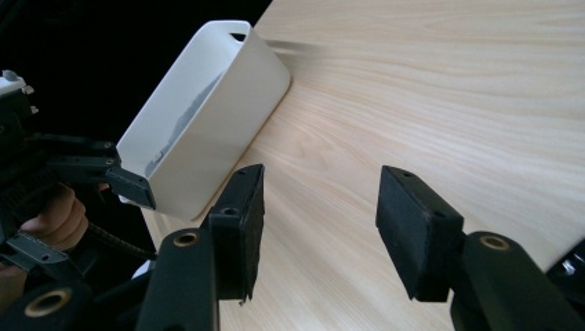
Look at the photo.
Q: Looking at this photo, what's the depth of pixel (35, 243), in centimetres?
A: About 16.9 cm.
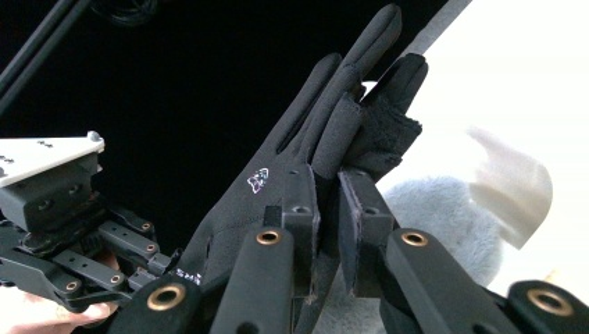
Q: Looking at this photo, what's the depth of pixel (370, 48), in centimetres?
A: About 11.3 cm.
